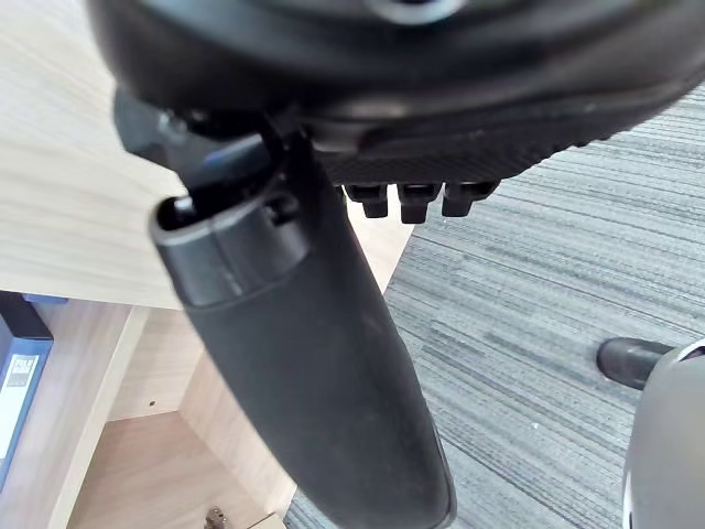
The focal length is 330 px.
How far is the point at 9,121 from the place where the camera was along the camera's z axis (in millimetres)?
187

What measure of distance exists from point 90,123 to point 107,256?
0.096m

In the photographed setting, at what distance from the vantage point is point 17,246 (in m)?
0.212

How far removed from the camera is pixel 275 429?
0.061 meters

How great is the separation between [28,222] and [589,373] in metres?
0.665

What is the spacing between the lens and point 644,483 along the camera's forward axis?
147 millimetres

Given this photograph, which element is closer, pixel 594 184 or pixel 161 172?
pixel 161 172

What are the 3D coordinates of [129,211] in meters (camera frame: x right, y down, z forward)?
(-0.178, -0.044, 0.257)

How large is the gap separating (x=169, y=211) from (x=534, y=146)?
64 millimetres

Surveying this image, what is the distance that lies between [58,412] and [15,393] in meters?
0.072

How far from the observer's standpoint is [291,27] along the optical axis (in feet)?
0.130

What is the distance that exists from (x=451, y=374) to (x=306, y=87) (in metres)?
0.626

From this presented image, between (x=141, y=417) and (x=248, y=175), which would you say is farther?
(x=141, y=417)

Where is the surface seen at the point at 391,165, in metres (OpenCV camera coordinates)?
(0.006, -0.021, 0.068)

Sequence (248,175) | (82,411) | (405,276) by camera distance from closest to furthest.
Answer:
(248,175) → (82,411) → (405,276)

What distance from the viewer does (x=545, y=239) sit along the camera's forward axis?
0.573 meters

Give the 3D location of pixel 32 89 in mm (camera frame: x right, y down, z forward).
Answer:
(-192, -104, 190)

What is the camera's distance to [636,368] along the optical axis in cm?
46.0

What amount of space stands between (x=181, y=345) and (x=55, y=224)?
23.70 inches

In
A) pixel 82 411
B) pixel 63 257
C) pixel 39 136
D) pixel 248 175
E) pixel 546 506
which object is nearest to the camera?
pixel 248 175

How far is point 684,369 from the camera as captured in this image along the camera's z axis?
163 mm

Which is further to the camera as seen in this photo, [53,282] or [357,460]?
[53,282]

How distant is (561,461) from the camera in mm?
505
